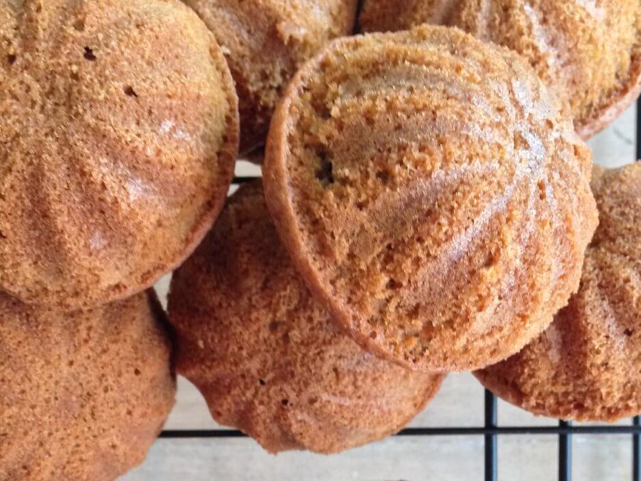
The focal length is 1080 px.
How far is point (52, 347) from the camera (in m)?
0.231
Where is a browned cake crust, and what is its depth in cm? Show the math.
Position in the image: (429, 196)
Edges: (331, 45), (528, 341)
Size in the image = √((528 - 331)² + (341 - 45)²) = 356 px
Actual size ≈ 6.8 cm
Distance = focal length × actual size / size in the image = 1080 × 6.8 / 356 = 20.6 cm
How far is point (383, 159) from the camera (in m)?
0.203
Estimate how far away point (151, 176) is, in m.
0.211
